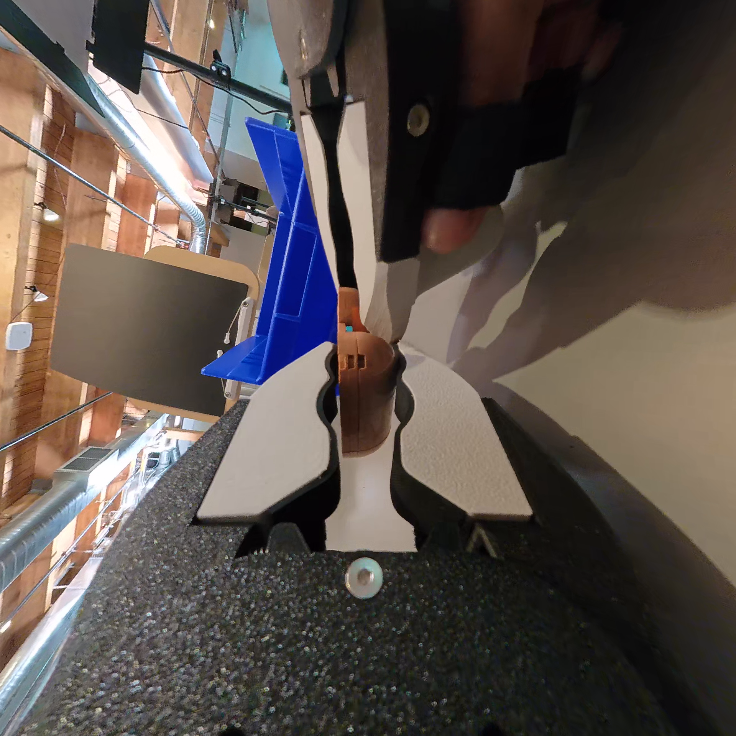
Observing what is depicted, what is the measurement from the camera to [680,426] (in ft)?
0.254

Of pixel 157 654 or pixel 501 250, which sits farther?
pixel 501 250

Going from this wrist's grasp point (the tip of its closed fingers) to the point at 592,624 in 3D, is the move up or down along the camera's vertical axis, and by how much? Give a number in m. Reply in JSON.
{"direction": "down", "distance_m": 0.047}

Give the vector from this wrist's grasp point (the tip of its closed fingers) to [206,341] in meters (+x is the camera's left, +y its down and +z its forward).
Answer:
(0.334, -0.046, 0.495)

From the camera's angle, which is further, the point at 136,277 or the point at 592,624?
the point at 136,277

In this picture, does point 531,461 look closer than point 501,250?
Yes

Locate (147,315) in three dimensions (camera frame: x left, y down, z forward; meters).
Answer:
(0.456, -0.108, 0.640)

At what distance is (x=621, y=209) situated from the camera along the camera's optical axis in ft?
0.336

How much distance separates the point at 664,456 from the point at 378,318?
3.74 inches

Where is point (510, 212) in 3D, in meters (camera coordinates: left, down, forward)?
(-0.071, -0.078, 0.155)

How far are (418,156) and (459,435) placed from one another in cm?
7.2

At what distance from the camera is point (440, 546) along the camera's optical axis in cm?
5.7

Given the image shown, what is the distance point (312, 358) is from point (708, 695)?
0.126 metres

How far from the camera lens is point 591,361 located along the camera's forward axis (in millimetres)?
102

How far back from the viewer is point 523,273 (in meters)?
0.139

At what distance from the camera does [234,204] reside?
159.8 centimetres

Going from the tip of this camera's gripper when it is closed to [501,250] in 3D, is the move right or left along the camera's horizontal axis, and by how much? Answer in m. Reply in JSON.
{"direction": "right", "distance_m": 0.068}

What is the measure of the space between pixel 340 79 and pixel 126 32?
2.823 ft

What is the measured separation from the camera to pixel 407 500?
7.2 centimetres

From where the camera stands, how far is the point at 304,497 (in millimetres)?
67

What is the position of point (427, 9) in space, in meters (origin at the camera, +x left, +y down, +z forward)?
(-0.012, -0.071, 0.062)

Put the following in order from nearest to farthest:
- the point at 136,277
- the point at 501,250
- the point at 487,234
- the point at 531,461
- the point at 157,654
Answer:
1. the point at 157,654
2. the point at 531,461
3. the point at 487,234
4. the point at 501,250
5. the point at 136,277

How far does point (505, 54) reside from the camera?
7.2cm

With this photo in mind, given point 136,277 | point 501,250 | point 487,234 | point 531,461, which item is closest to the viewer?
point 531,461

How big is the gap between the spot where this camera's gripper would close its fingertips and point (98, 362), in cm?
77.5

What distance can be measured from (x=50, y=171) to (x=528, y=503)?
5148mm
